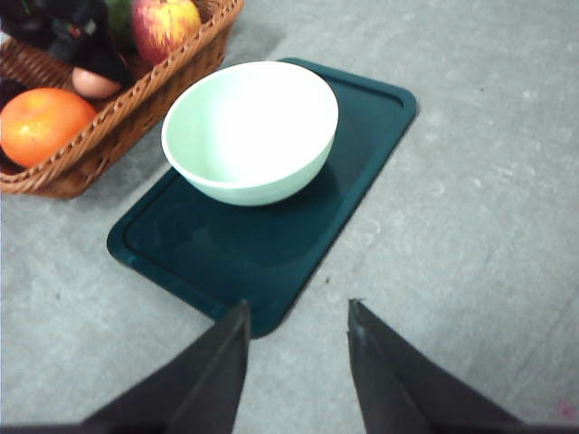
### Quick check: width of the bowl in centimeters? Reply in plain English.
The real-world width of the bowl is close to 12.8 cm.

### i need the depth for the tray located at [215, 253]
Measure in centimeters. Reply in plain English.
The depth of the tray located at [215, 253] is 31.4 cm.

### From this vantage point, how far off is the egg in centimeters? Reply in plain English.
The egg lies at roughly 39.2 cm from the camera.

